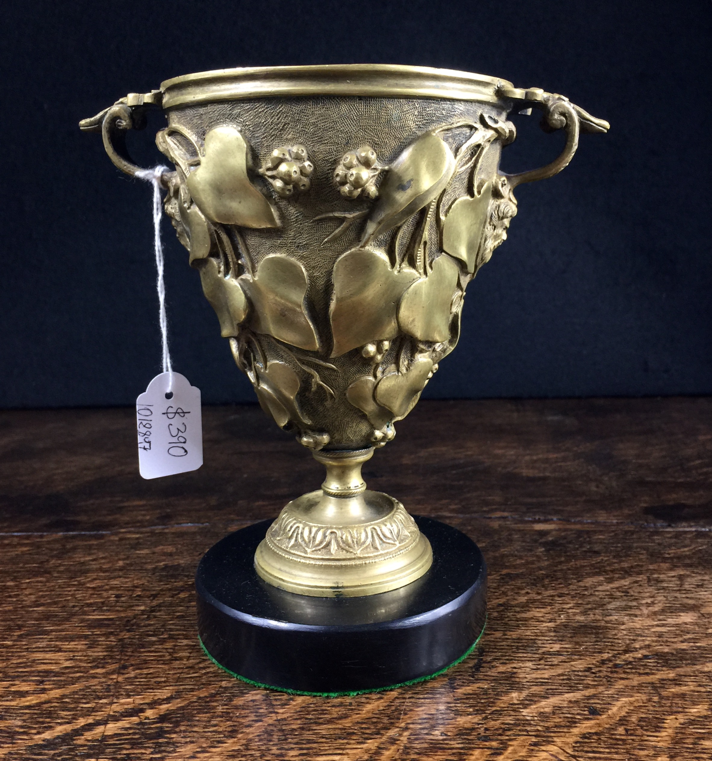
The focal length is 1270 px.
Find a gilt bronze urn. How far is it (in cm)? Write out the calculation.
Position in the image: (339, 266)
Opposite edges: (336, 68), (339, 597)
Span in the image = √((339 - 336)² + (597 - 68)²) = 529 px
Actual span ≈ 15.0 cm
Depth = focal length × actual span / span in the image = 1270 × 15.0 / 529 = 36.0 cm
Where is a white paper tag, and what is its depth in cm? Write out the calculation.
Position in the image: (169, 427)
Opposite edges: (167, 475), (171, 373)
Span in the image = √((171 - 167)² + (475 - 373)²) = 102 px
Actual span ≈ 3.3 cm
Depth = focal length × actual span / span in the image = 1270 × 3.3 / 102 = 41.1 cm
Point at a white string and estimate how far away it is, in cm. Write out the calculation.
Position in the image: (158, 251)
Opposite edges: (154, 167), (169, 393)
Span in the image = √((169 - 154)² + (393 - 167)²) = 226 px
Actual span ≈ 7.1 cm
Depth = focal length × actual span / span in the image = 1270 × 7.1 / 226 = 39.9 cm
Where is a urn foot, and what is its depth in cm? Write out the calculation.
Position in the image: (343, 537)
Opposite edges: (257, 548), (419, 530)
Span in the image = √((419 - 257)² + (548 - 530)²) = 163 px
Actual span ≈ 5.1 cm
Depth = focal length × actual span / span in the image = 1270 × 5.1 / 163 = 39.7 cm
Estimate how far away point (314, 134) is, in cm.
34.3
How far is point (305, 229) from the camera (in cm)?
35.2
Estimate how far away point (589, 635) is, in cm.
39.8
